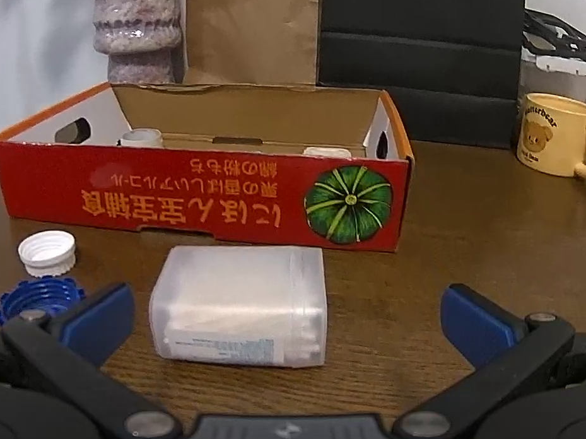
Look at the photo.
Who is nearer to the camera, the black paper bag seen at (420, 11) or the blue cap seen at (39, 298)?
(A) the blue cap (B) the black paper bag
A
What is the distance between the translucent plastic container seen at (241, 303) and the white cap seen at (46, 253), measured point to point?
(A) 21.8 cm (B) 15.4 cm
B
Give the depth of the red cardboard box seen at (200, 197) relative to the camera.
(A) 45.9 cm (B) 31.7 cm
B
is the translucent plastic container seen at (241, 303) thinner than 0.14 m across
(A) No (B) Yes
B
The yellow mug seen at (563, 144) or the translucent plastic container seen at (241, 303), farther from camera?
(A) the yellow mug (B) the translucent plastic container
A
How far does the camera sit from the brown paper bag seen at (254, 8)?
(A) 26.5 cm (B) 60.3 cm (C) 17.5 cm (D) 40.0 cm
B
